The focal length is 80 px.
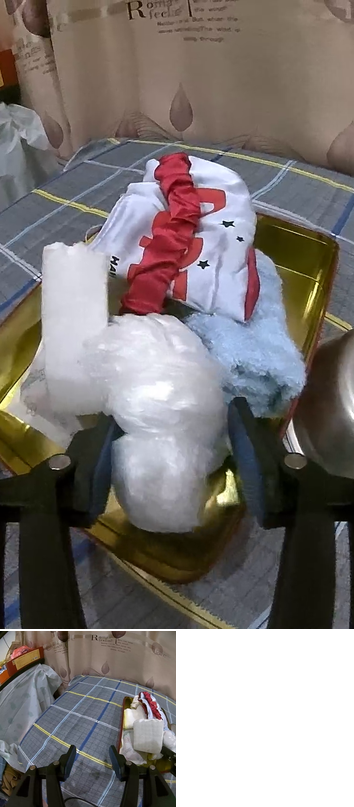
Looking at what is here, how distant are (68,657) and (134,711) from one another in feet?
1.55

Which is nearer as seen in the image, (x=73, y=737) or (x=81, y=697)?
(x=73, y=737)

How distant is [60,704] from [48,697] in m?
0.49

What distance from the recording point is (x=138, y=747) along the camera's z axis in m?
0.16

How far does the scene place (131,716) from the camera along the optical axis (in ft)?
0.66

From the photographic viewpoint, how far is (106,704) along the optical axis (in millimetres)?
312

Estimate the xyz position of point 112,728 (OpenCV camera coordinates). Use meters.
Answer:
(0.075, 0.029, 0.242)

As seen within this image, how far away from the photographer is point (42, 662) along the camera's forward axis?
1.818ft

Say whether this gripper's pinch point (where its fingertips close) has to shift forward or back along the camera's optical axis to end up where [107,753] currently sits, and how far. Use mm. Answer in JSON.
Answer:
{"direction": "forward", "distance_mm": 67}

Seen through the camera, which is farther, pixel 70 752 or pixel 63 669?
pixel 63 669

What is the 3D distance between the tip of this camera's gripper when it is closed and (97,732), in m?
0.11

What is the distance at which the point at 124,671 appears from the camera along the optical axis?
0.40 meters

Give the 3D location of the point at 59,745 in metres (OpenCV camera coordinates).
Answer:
(-0.083, 0.073, 0.218)

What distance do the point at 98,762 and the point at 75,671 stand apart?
0.53 m

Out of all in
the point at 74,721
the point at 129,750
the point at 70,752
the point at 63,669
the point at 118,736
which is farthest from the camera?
the point at 63,669

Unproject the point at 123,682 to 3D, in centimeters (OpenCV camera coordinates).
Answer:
(20.2, -21.5, 42.5)

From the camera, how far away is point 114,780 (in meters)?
0.15

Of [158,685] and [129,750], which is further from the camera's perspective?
[158,685]

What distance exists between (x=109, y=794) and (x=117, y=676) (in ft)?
1.85

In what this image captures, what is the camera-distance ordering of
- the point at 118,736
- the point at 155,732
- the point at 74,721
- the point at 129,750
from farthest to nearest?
the point at 74,721
the point at 118,736
the point at 129,750
the point at 155,732

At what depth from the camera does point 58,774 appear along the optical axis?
0.06 metres

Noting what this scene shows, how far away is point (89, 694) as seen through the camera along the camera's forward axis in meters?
0.37

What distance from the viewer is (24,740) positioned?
0.23 m

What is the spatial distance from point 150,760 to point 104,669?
0.53 meters

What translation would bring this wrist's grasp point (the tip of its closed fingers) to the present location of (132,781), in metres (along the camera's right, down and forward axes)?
(0.029, 0.005, -0.084)

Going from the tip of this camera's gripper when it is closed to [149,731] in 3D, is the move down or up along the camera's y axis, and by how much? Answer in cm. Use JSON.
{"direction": "up", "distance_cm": 2.1}

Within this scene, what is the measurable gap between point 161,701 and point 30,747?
0.62 meters
